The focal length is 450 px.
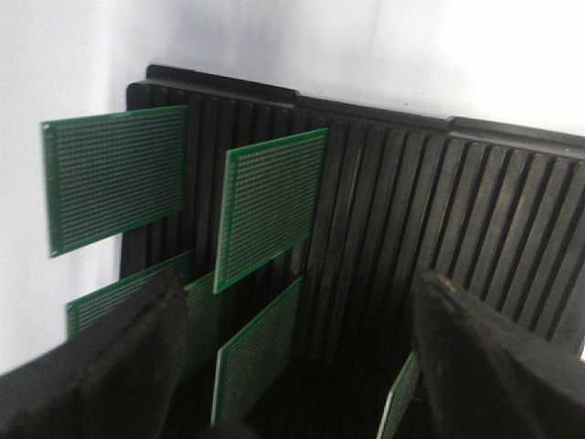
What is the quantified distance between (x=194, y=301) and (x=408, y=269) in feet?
0.375

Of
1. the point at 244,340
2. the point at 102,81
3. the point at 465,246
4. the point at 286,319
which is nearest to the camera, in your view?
the point at 244,340

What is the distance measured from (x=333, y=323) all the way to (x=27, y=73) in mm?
249

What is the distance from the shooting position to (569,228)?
0.215 meters

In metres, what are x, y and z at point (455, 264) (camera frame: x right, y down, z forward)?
(0.084, 0.034, 0.234)

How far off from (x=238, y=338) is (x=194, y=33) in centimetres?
17.4

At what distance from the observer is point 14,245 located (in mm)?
325

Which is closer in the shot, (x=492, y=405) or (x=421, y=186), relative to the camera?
(x=492, y=405)

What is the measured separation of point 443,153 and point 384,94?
0.052 m

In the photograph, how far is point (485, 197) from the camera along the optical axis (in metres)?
0.219

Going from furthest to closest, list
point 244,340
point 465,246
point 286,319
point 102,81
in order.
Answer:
point 102,81 > point 286,319 > point 465,246 > point 244,340

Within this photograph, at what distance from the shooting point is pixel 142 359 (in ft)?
0.288

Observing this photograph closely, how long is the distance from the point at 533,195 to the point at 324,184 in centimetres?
10.0

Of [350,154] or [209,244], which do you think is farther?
[209,244]

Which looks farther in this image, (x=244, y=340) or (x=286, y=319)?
(x=286, y=319)

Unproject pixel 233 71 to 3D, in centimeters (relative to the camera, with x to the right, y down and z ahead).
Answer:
(-3.5, -7.5, 26.4)

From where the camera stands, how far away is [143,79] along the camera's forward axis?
0.906ft

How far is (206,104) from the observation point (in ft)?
0.775

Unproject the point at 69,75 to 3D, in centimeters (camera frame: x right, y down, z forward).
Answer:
(-14.2, -7.8, 28.5)

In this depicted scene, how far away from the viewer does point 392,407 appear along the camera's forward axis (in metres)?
0.190

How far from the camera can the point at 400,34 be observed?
241 mm

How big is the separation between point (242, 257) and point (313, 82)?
11.6 centimetres

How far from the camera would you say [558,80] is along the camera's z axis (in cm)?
23.0
